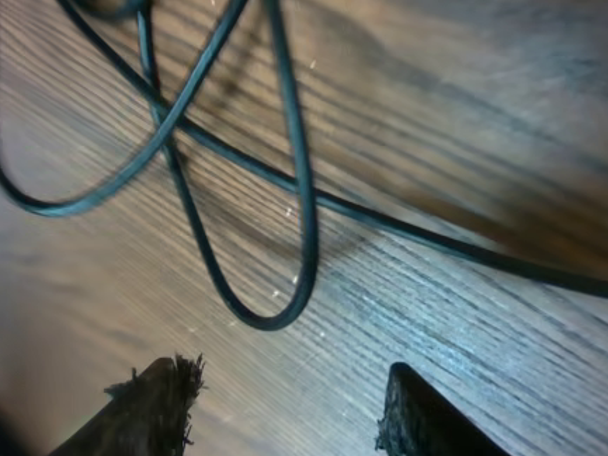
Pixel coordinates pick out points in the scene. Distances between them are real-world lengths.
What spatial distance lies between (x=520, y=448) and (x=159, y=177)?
0.463 feet

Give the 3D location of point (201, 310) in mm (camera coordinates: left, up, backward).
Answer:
(40, -32, -177)

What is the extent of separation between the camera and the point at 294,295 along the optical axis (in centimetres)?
14.9

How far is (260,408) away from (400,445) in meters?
0.104

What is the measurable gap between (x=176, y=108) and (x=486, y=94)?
0.316ft

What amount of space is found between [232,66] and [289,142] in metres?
0.029

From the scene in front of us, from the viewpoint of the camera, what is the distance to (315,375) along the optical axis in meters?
0.156

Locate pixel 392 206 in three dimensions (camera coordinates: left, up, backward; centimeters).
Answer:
(-2.3, 0.6, -12.0)

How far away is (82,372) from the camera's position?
0.253m

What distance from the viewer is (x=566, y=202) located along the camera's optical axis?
0.098 m

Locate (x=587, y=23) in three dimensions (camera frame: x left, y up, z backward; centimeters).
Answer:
(-5.4, 3.9, -8.6)

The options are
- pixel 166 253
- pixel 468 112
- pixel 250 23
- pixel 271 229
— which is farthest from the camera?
pixel 166 253

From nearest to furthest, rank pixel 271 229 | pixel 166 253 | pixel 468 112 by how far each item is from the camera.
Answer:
pixel 468 112 → pixel 271 229 → pixel 166 253

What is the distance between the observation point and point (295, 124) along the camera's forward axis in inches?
4.99

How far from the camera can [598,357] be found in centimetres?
10.5

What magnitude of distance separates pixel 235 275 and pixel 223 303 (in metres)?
0.015

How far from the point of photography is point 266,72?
0.127 metres

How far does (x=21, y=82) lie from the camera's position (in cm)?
19.4

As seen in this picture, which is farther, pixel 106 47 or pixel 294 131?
pixel 106 47

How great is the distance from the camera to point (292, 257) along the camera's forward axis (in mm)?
144

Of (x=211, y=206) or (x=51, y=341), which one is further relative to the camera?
(x=51, y=341)

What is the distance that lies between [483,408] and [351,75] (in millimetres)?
96

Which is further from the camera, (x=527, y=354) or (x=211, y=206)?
(x=211, y=206)
